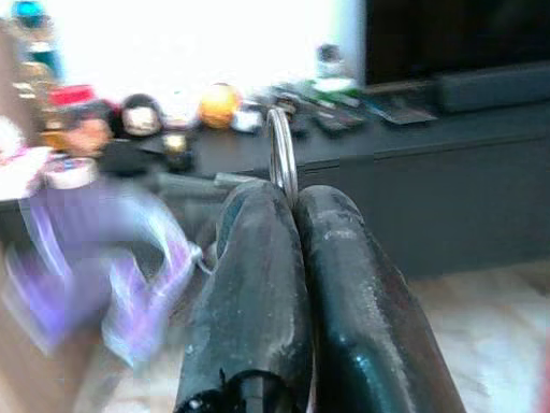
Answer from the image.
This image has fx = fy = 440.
Q: Tell me whether the surface at (37, 34) is closer to the camera than the surface at (266, 261). (Y/N)
A: N
Q: Estimate the distance between the camera and the surface at (8, 137).
A: approx. 0.872 m
Q: Determine the distance from the surface at (266, 261) to the surface at (504, 350).
A: approx. 1.174 m
Q: Find the depth of the surface at (229, 130).
A: approx. 1.065 m
Q: What's the camera depth reading for the surface at (4, 26)?
A: approx. 1.034 m
Q: Can you measure the surface at (37, 34) to the surface at (4, 26)?
A: approx. 0.075 m
Q: What's the range from the camera to the surface at (42, 51)?
A: approx. 1.055 m
